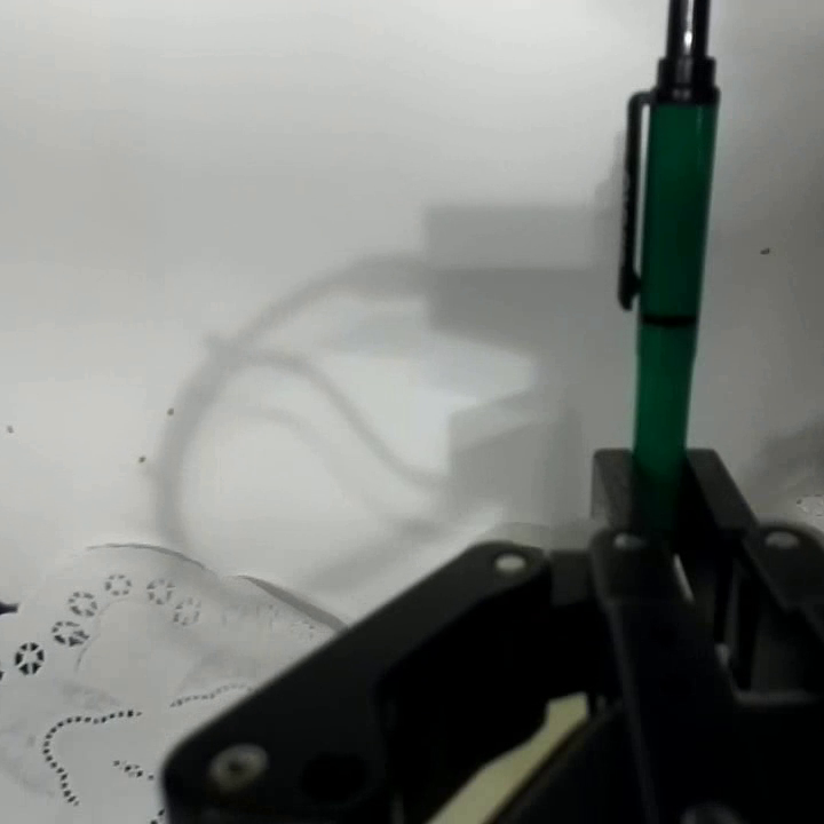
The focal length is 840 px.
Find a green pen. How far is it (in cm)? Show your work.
Location: (664, 287)
Endpoints: (621, 262), (702, 268)
Span in pixels = sqrt((702 - 621)^2 + (268 - 262)^2) = 81 px
Real span: about 1.4 cm
Distance from the camera = focal length * real span / span in pixels = 840 * 1.4 / 81 = 14.5 cm
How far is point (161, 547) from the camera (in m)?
0.36
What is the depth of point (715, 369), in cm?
31.6
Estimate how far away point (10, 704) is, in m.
0.38
